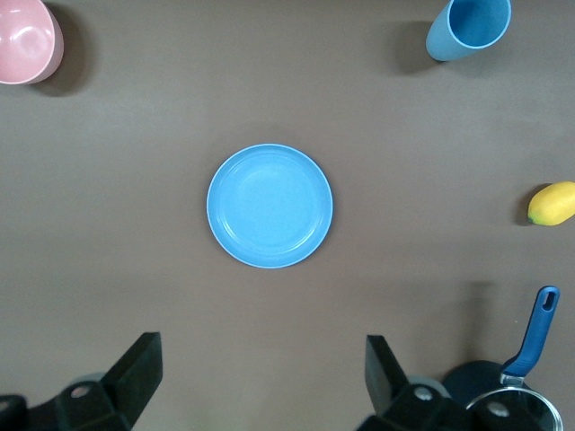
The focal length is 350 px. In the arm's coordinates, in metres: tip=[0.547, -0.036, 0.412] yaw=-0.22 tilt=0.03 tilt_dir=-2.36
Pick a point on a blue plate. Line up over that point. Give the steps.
Blue plate: at (269, 206)
Where the gripper would land: (284, 219)
Offset right in the picture ≈ -0.024 m
Offset up in the picture ≈ 0.021 m
Picture right, in the arm's axes = (cos(yaw), sin(yaw)) = (cos(-0.22), sin(-0.22)) = (0.976, -0.218)
Picture up, in the arm's axes = (-sin(yaw), cos(yaw)) = (0.218, 0.976)
Move = offset right × picture right + offset up × picture up = -0.024 × (0.976, -0.218) + 0.021 × (0.218, 0.976) = (-0.019, 0.026) m
Goal = tip + move = (0.547, -0.036) + (-0.019, 0.026) = (0.528, -0.010) m
Length of the move = √((-0.019)² + 0.026²) = 0.032 m
Already lined up (within 0.02 m)? 0.032 ≥ 0.02, so no
